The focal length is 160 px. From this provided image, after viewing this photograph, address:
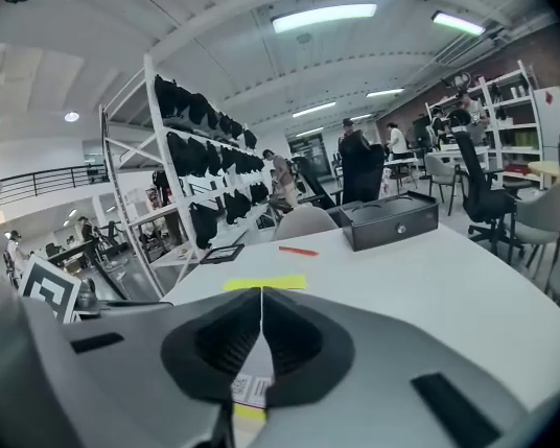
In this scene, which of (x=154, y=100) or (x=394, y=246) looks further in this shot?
(x=154, y=100)

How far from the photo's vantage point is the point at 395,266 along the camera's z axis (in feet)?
0.92

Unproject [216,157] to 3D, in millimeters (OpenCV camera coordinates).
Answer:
(-459, -490, 1034)

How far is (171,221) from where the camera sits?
212.5 centimetres

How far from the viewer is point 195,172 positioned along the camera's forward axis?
0.82 meters

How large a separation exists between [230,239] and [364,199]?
1.01 m

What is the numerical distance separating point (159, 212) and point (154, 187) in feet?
0.85

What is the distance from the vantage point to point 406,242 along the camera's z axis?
1.094 ft

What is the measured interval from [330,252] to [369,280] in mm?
143

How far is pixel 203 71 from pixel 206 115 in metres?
1.51

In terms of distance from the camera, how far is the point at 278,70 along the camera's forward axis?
2102 millimetres

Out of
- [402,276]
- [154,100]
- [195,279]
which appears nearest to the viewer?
[402,276]

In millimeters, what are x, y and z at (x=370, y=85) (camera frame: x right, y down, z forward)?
(2562, -3626, 3073)

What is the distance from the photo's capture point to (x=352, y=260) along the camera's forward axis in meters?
0.35

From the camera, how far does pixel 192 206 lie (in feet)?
2.47

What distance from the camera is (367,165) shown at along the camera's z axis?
94.0 centimetres

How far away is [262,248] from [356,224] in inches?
12.67

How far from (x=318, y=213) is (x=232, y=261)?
0.49 metres

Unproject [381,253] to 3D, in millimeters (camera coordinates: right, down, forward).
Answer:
(235, 70, 337)

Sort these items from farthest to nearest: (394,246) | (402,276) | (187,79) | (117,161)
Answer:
1. (187,79)
2. (117,161)
3. (394,246)
4. (402,276)

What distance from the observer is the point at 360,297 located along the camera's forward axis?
0.816 ft

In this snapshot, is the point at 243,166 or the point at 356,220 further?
the point at 243,166

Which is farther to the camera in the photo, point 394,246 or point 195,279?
point 195,279
